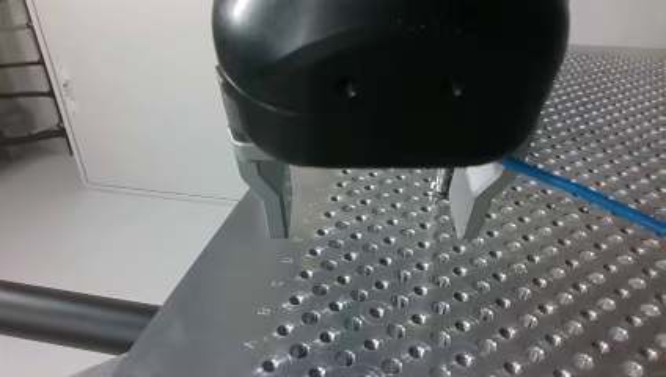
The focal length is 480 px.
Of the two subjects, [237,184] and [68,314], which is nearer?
[68,314]

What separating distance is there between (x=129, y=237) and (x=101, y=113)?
1.329 feet

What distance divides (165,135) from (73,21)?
0.392 meters

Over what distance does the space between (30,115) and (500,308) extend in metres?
2.007

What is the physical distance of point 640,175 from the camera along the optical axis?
0.355 meters

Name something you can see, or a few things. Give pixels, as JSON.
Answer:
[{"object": "cable", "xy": [586, 195]}]

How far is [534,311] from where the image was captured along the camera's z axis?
0.232 meters

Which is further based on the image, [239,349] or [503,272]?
[503,272]

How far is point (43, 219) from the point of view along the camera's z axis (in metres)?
1.483

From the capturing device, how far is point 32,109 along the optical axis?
5.775ft

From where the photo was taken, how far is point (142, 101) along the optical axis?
56.31 inches

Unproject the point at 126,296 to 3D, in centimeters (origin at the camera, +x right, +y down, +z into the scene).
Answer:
(-52.5, 22.9, 118.6)

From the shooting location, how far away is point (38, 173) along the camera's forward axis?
172.2cm

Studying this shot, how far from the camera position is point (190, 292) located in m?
0.239

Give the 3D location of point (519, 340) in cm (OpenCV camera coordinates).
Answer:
(8.1, 6.2, 21.6)

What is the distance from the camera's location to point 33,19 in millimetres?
1360

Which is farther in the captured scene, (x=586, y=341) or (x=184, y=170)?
(x=184, y=170)

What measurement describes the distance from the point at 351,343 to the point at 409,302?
4.0cm
